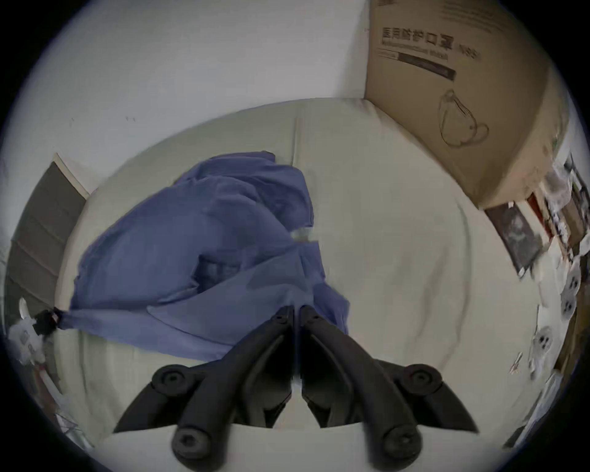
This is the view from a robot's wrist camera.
The spot at (368, 107) sits 418 mm from the camera.
Between the spot at (414, 350) and the spot at (415, 240), the greater distance from the camera belongs to the spot at (415, 240).
Weighing the spot at (358, 323) against the spot at (446, 206) for camera distance, the nearer is the spot at (358, 323).
Of the spot at (332, 331) and the spot at (374, 201), nearest the camera position is the spot at (332, 331).
Measured in 3D, the distance from the spot at (374, 201) to the spot at (332, 331) is 197 mm.
The distance separating the spot at (415, 240) and the spot at (358, 323) is roughly 127 mm.
